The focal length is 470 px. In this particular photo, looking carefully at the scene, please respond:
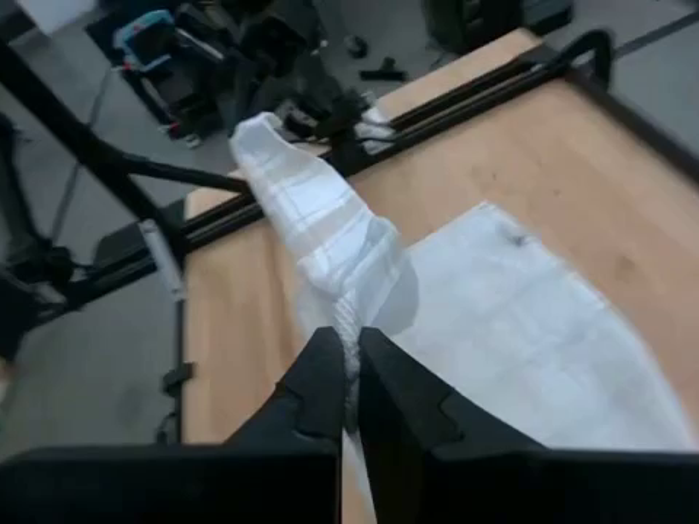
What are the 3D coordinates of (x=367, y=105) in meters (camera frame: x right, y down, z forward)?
(0.033, -0.303, 0.917)

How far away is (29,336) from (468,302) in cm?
263.9

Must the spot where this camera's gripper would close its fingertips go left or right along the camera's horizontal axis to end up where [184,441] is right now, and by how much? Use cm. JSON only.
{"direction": "left", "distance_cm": 22.9}

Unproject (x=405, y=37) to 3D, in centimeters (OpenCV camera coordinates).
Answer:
(33.3, -136.5, 288.6)

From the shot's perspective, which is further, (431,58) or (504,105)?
(431,58)

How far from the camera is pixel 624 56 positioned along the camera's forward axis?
214.2 cm

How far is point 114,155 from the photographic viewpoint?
0.713 metres

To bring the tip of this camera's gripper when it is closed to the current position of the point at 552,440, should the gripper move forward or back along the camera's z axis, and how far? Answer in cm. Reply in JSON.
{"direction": "forward", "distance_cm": 37.5}

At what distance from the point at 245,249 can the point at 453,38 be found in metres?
2.156

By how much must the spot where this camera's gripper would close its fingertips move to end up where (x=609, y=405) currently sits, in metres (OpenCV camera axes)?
(0.256, 0.124, 0.379)

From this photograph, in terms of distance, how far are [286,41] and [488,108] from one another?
1.461 feet

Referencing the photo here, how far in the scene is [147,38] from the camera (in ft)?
8.255

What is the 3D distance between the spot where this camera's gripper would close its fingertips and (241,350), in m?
0.618

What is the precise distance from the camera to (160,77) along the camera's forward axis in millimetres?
2771

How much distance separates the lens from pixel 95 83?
4.369 m

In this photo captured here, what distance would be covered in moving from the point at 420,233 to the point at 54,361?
2.236m

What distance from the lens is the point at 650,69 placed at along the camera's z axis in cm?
203.9

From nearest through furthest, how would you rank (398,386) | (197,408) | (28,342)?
1. (398,386)
2. (197,408)
3. (28,342)

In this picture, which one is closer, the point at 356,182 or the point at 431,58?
the point at 356,182

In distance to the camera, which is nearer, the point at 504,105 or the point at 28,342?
the point at 504,105

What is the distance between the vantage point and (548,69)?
0.816 meters

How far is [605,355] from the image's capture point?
0.518 m

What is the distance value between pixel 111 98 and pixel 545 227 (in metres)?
4.506

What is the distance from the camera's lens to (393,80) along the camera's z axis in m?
2.630

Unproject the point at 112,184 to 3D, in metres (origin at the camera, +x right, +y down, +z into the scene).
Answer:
(-0.386, -0.127, 0.735)

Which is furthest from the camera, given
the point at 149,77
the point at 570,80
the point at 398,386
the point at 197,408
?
the point at 149,77

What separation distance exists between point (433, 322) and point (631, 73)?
6.534ft
